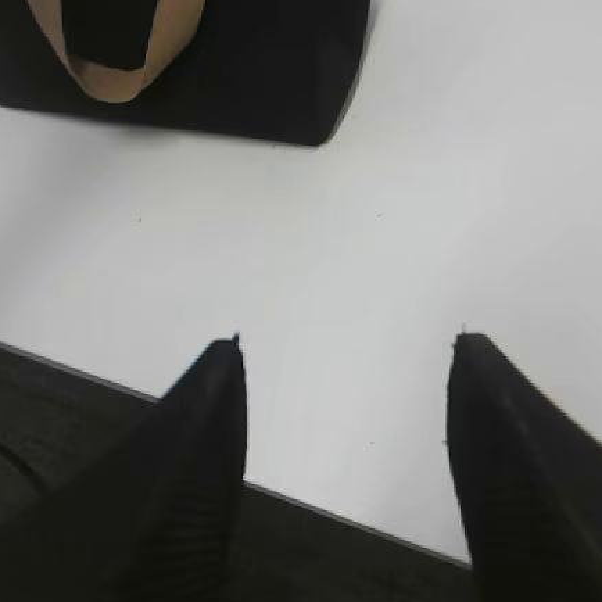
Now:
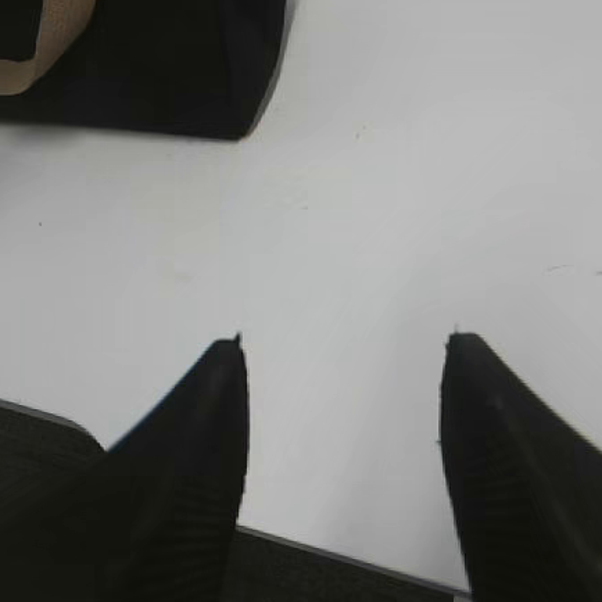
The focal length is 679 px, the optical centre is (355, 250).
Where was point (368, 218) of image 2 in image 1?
[437, 225]
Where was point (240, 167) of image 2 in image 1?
[320, 172]
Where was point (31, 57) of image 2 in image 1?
[139, 68]
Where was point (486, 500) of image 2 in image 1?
on the gripper
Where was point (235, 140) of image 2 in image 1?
[315, 146]
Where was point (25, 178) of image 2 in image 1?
[128, 175]
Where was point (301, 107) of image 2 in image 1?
[378, 116]
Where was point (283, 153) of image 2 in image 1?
[360, 160]
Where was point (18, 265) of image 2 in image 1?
[122, 256]
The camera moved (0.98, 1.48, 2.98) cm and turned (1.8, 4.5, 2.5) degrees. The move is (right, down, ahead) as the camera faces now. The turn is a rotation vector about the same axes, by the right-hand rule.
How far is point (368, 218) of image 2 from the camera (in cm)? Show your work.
Same point in image 1: (437, 225)
Lens distortion: small
With the camera's turn undone = (437, 225) rotated by (-1.8, -4.5, -2.5) degrees = (383, 244)
Parallax in y = 244 - 218 = 26 px
Pixels from centre = 244 - 250 = -6 px
Depth = (focal length * move down - pixels from centre * move ahead) / parallax = (679 * 1.48 - (-6) * 2.98) / 26 = (1004.92 - (-17.88)) / 26 = 1022.8 / 26 = 39.3 cm
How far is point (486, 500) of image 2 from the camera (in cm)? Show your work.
Same point in image 1: it moves with the camera, so can't triangulate
Depth by eye ≈ 9.5 cm
